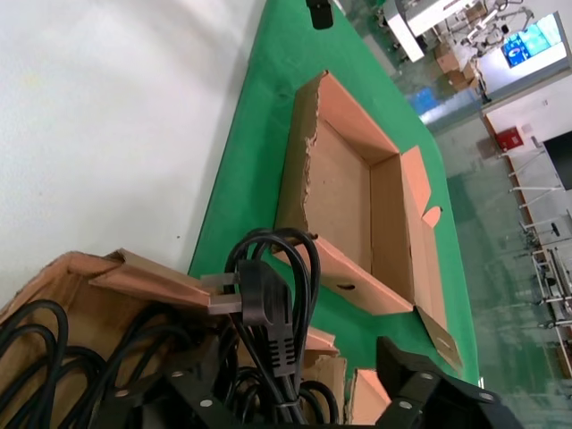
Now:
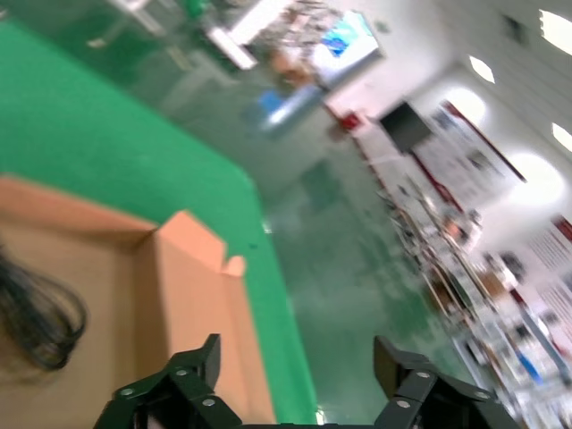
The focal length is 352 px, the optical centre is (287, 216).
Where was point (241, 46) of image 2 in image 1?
[415, 38]
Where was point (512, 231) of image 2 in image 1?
out of view
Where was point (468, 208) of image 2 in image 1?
out of view
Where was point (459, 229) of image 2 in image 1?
out of view
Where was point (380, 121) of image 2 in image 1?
[544, 143]
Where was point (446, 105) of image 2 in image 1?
out of view
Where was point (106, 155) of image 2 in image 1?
[356, 89]
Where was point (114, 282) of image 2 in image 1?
[361, 186]
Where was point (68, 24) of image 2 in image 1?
out of view
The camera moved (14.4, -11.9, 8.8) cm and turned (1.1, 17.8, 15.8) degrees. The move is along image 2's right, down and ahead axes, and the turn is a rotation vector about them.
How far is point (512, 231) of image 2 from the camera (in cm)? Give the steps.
Same point in image 1: out of view, so can't triangulate
Depth ≈ 497.7 cm
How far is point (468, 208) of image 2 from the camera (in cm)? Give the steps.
Same point in image 1: out of view, so can't triangulate
Depth ≈ 541.7 cm
